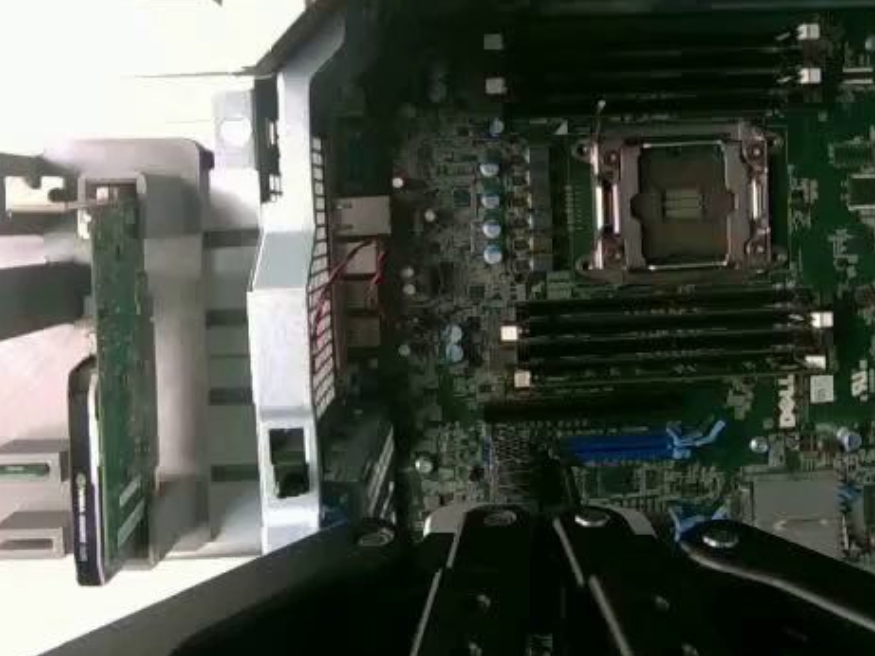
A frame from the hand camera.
The CPU socket at pixel column 682, row 194 appears at a camera distance of 359 mm.
Along the camera's viewing axis, the motherboard at pixel column 661, row 294 is 360 mm out.
For the CPU socket at pixel column 682, row 194, the width is 83 mm.
